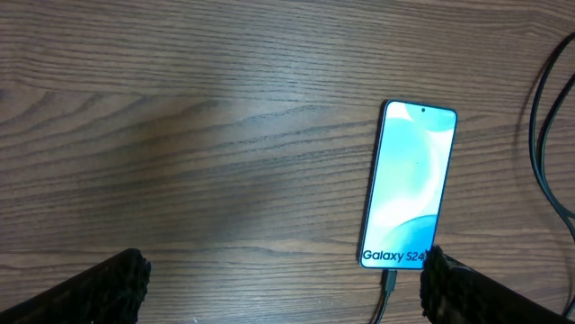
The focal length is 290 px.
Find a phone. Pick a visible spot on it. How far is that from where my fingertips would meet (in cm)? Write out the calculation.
Where the fingertips would meet: pixel (285, 265), depth ≈ 9.5 cm
Phone: pixel (416, 134), depth ≈ 26.5 cm
Ahead = object depth - fingertip depth = 26.5 - 9.5 = 17.0 cm
Right of the fingertips ≈ 11.8 cm
Down from the fingertips ≈ -5.9 cm
Total distance = sqrt(ahead^2 + right^2 + down^2) = sqrt(17.0^2 + 11.8^2 + (-5.9)^2) = 21.5 cm
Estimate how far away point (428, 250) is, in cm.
28.4
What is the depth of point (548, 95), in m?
0.30
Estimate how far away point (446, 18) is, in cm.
26.4
